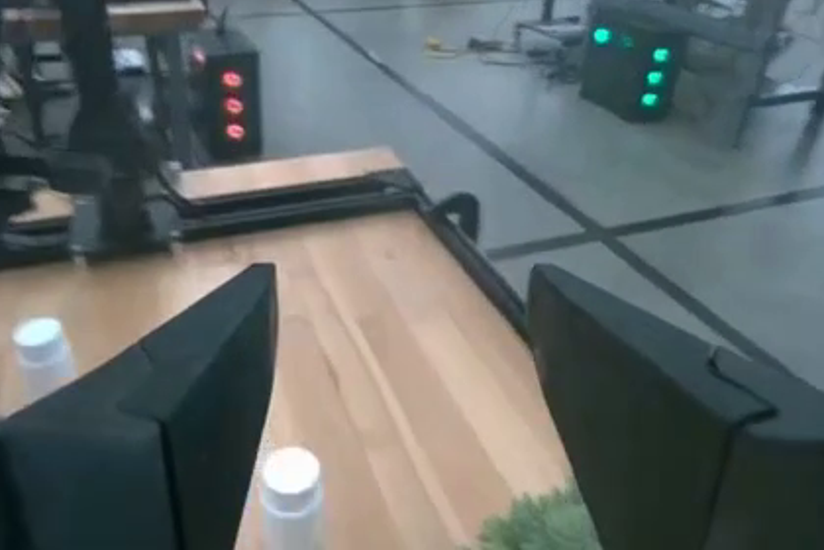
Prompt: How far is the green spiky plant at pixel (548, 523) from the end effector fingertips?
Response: about 27.5 cm

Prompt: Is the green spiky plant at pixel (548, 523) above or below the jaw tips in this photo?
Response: below

